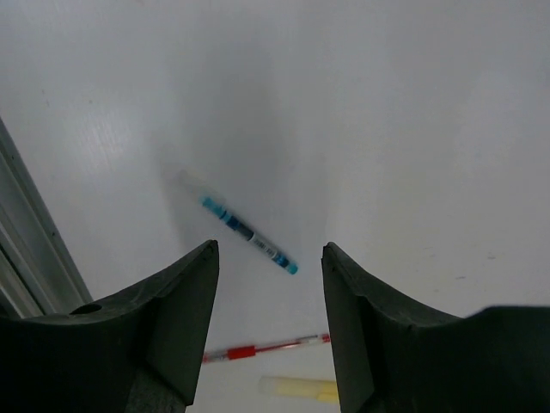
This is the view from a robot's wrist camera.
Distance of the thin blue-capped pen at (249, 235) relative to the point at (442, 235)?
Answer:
roughly 18.7 centimeters
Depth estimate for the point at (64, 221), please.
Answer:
roughly 27.2 centimeters
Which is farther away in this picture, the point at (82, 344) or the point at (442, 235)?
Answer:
the point at (442, 235)
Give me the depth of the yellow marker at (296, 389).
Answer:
roughly 41.2 centimeters
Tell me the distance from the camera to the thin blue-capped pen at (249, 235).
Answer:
roughly 29.3 centimeters
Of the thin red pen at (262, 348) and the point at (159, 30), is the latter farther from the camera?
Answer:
no
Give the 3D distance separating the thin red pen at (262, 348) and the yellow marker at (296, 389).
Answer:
roughly 8.4 centimeters
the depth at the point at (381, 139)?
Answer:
roughly 27.0 centimeters
